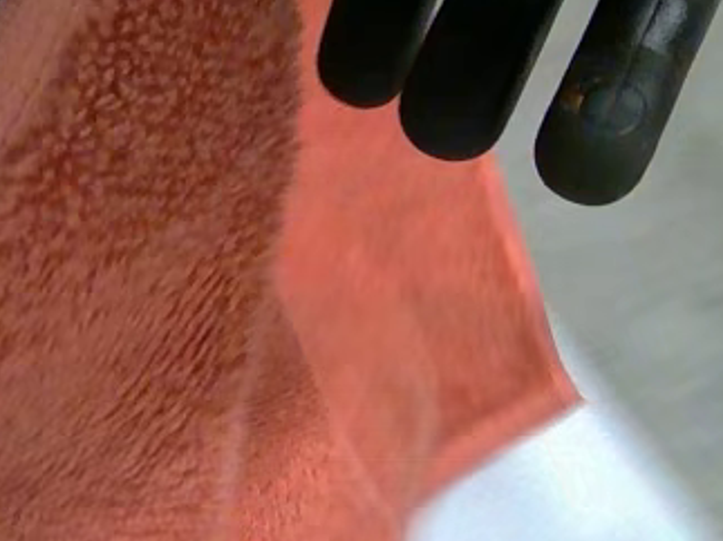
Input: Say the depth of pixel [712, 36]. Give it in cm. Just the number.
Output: 55.3
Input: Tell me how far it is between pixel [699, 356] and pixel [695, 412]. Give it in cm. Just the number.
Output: 4.0
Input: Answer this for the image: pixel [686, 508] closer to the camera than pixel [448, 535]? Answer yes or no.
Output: no
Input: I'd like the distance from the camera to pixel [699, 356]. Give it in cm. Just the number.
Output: 60.7
